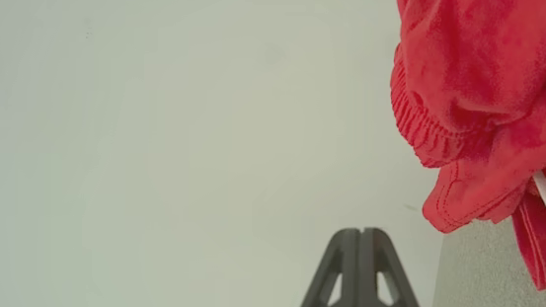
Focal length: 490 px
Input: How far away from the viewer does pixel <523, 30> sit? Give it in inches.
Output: Estimated at 5.2 inches.
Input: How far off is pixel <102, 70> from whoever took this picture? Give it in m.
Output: Its depth is about 0.547 metres.
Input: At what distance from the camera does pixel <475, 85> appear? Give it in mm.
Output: Looks like 144 millimetres.
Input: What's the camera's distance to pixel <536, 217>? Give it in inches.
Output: Pixel <536, 217> sits about 6.5 inches away.
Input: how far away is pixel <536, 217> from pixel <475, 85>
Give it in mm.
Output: Close to 59 millimetres.
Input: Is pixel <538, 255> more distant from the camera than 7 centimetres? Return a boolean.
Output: true
